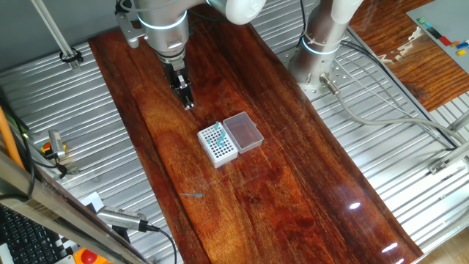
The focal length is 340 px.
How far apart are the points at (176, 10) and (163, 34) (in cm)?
6.2
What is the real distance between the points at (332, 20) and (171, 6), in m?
0.513
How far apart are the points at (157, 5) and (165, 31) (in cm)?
6.9
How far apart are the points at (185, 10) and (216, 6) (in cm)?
8.1
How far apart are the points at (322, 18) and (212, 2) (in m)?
0.446
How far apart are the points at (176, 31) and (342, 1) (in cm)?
45.7
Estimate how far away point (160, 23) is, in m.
0.665
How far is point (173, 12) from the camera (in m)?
0.654
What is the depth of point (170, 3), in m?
0.633
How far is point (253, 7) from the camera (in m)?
0.639
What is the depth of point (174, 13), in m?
0.658
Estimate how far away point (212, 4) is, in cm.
65.3
